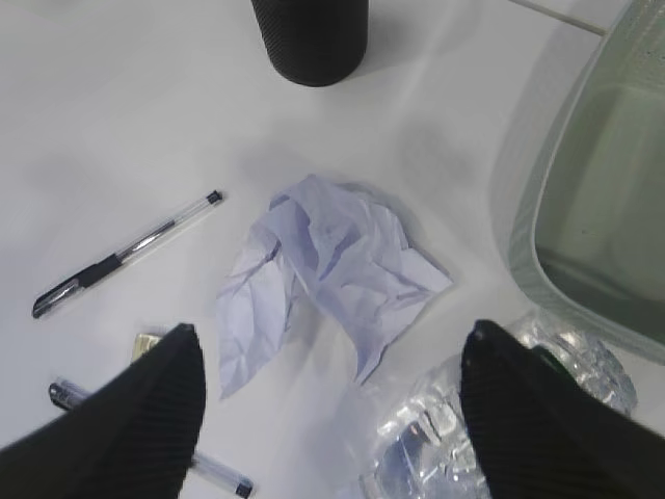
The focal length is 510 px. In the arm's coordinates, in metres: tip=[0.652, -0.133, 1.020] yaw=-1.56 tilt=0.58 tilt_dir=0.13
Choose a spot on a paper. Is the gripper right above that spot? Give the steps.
Paper: pixel (334, 260)
Where the gripper would land: (349, 318)
Error right in the picture: about -0.008 m
Error up in the picture: about 0.034 m
Picture right, in the arm's axes = (cos(yaw), sin(yaw)) = (cos(-1.56), sin(-1.56)) = (0.011, -1.000)
Picture up, in the arm's axes = (-sin(yaw), cos(yaw)) = (1.000, 0.011)
Move = error right * picture right + error up * picture up = -0.008 * (0.011, -1.000) + 0.034 * (1.000, 0.011) = (0.034, 0.008) m
New position = tip + move = (0.652, -0.133) + (0.034, 0.008) = (0.686, -0.125) m
Distance to move = sqrt(0.034^2 + 0.008^2) = 0.035 m
Lined up (within 0.02 m)? 0.035 >= 0.02, so no
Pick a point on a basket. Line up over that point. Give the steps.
Basket: pixel (581, 177)
Where the gripper would land: (349, 318)
Error right in the picture: about 0.163 m
Error up in the picture: about 0.096 m
Picture right, in the arm's axes = (cos(yaw), sin(yaw)) = (cos(-1.56), sin(-1.56)) = (0.011, -1.000)
Picture up, in the arm's axes = (-sin(yaw), cos(yaw)) = (1.000, 0.011)
Move = error right * picture right + error up * picture up = 0.163 * (0.011, -1.000) + 0.096 * (1.000, 0.011) = (0.098, -0.162) m
New position = tip + move = (0.652, -0.133) + (0.098, -0.162) = (0.750, -0.295) m
Distance to move = sqrt(0.098^2 + (-0.162)^2) = 0.189 m
Lined up to begin with (within 0.02 m)? 0.189 >= 0.02, so no
